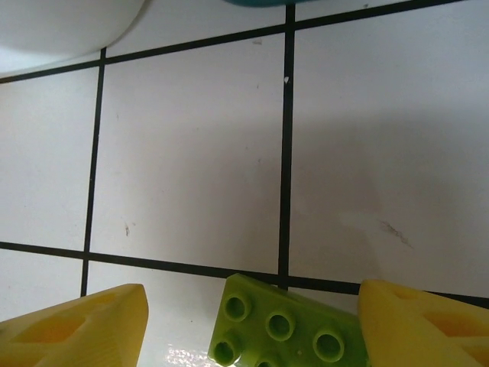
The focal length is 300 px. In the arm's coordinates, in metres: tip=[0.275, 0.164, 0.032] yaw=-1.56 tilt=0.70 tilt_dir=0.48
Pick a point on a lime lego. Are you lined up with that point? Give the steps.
Lime lego: pixel (286, 332)
Where the gripper would land if lowered vertically: (263, 291)
Offset right in the picture ~ 0.008 m
Offset up in the picture ~ -0.013 m
Picture right, in the arm's axes = (cos(yaw), sin(yaw)) = (cos(-1.56), sin(-1.56)) = (0.011, -1.000)
Picture up, in the arm's axes = (-sin(yaw), cos(yaw)) = (1.000, 0.011)
Move = offset right * picture right + offset up * picture up = 0.008 * (0.011, -1.000) + (-0.013) * (1.000, 0.011) = (-0.013, -0.008) m
New position = tip + move = (0.275, 0.164) + (-0.013, -0.008) = (0.262, 0.156) m
Distance to move = sqrt((-0.013)**2 + (-0.008)**2) = 0.015 m
Lined up (within 0.02 m)? 0.015 < 0.02, so yes
